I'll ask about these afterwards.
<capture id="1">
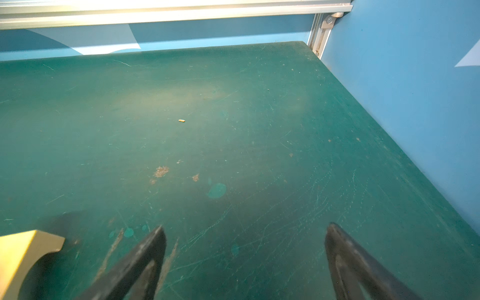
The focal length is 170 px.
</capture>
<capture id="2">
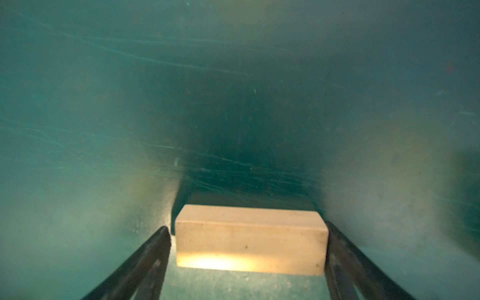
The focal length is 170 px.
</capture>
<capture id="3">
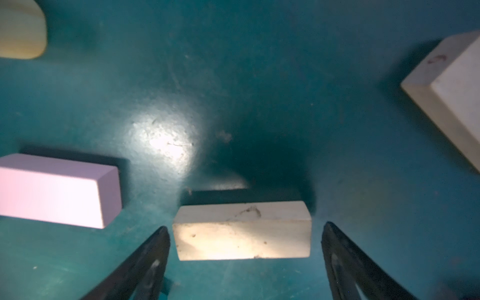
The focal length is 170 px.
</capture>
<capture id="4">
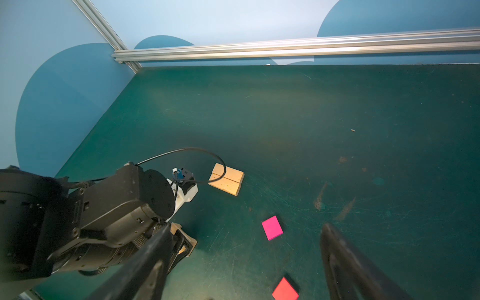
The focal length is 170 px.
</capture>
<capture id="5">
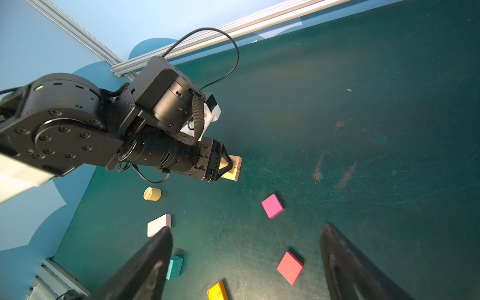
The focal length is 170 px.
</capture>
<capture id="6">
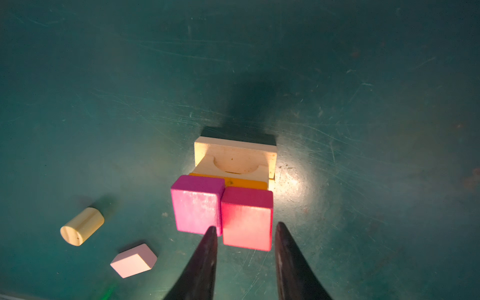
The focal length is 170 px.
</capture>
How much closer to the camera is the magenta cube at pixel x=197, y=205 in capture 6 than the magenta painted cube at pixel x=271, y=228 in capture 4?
8.5 inches
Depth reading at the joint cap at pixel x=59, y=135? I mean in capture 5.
roughly 5.6 inches
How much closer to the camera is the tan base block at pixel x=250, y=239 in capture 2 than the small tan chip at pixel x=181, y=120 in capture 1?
6.1 inches
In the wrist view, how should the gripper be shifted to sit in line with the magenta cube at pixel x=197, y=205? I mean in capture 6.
1.0 inches left, 0.4 inches up
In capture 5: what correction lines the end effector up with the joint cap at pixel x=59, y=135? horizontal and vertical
6.0 inches left, 1.0 inches up
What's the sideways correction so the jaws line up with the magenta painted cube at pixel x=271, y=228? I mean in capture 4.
2.3 inches right
